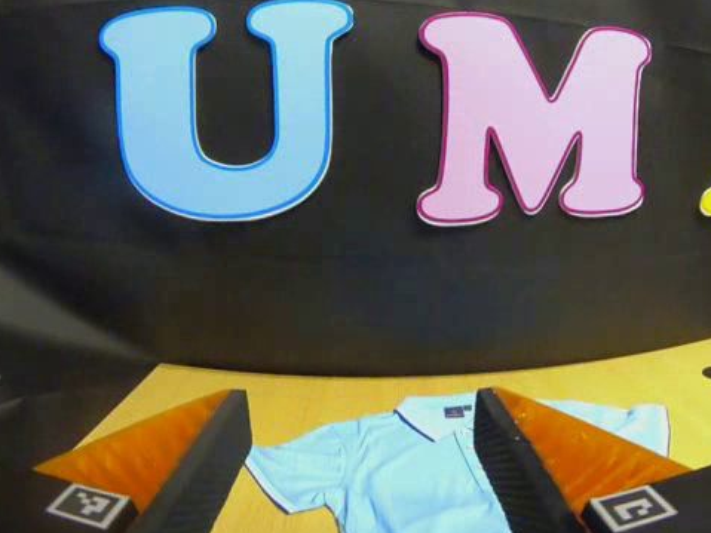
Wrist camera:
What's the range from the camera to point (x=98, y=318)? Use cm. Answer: 68.9
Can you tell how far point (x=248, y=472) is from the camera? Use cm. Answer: 53.1
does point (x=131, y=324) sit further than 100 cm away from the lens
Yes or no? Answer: No
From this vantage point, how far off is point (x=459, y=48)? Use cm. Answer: 52.8
